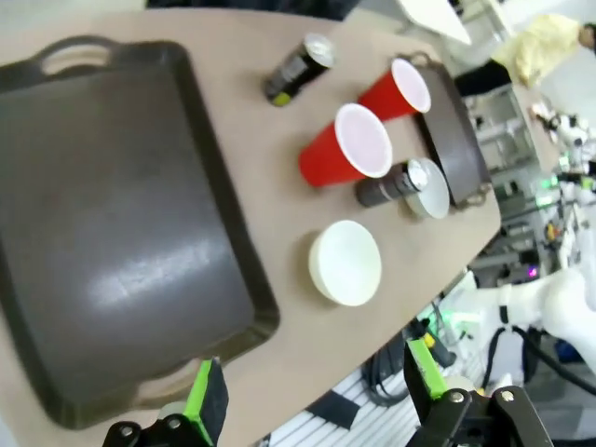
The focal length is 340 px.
camera range to the spot at pixel 322,93: 21.9 inches
distance from camera to the spot at pixel 161,236: 14.1 inches
the spot at pixel 562,213 depth value: 78.4 inches
